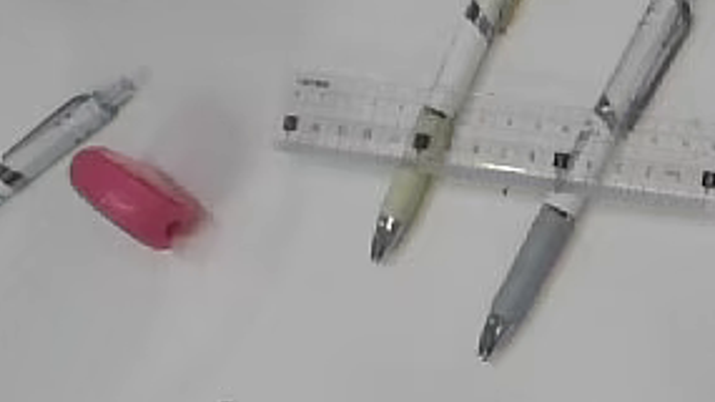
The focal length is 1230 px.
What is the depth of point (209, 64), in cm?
45.9
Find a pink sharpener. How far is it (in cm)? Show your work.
Position in the image: (134, 197)
Opposite edges: (78, 151), (187, 236)
Size in pixels = sqrt((187 - 78)^2 + (236 - 151)^2) = 138 px
Real size: about 4.7 cm
Depth = focal length * real size / size in pixels = 1230 * 4.7 / 138 = 41.9 cm
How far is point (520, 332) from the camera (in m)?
0.412
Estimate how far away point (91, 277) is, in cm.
46.2
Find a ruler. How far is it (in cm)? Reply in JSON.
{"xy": [515, 136], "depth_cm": 41.4}
